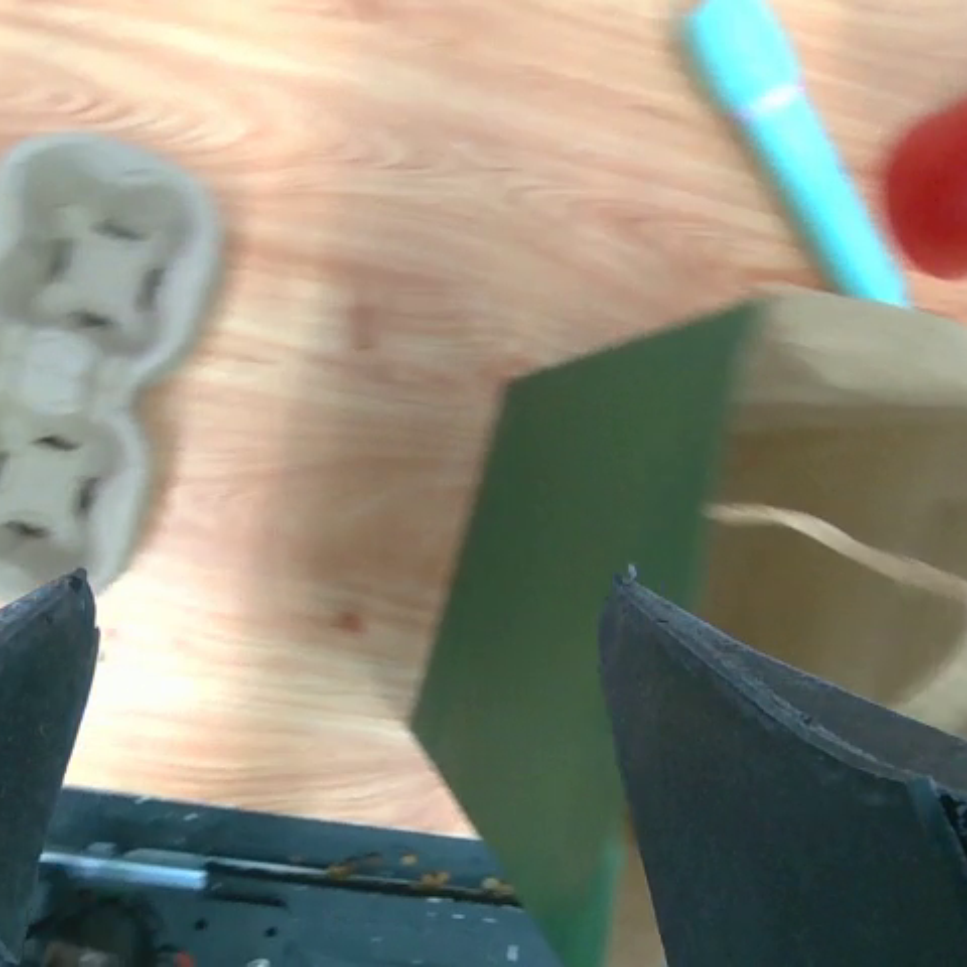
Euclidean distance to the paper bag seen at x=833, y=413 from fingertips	238 mm
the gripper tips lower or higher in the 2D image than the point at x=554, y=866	higher
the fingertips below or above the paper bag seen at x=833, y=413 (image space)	below
